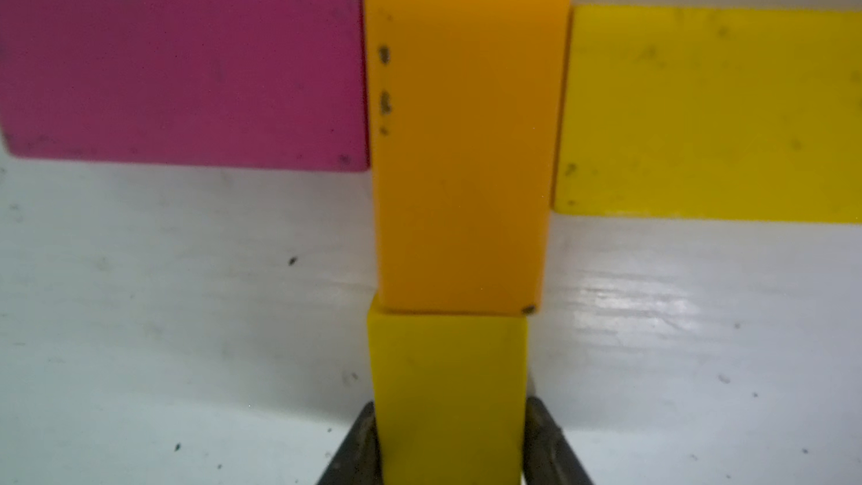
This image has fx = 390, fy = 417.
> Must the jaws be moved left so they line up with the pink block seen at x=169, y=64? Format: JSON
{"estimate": true}
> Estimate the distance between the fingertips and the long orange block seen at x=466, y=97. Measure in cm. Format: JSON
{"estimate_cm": 7.4}
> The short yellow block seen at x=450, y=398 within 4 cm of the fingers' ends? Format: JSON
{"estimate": true}
